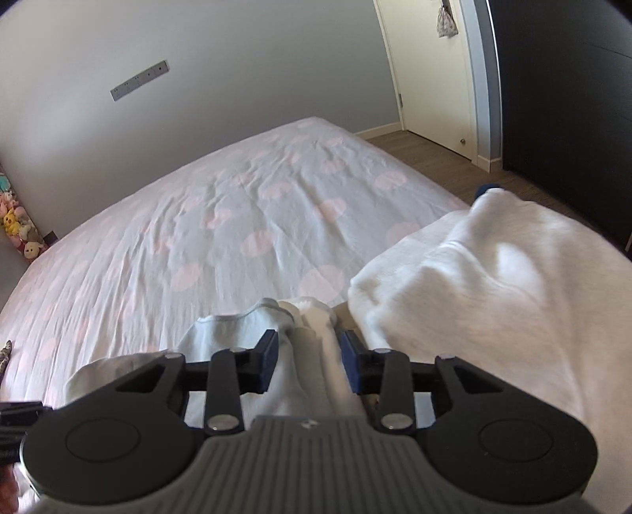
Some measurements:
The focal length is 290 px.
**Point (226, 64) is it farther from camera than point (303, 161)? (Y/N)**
Y

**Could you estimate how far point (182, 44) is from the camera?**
137.8 centimetres, roughly.

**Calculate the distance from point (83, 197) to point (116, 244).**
Close to 155.7 centimetres.

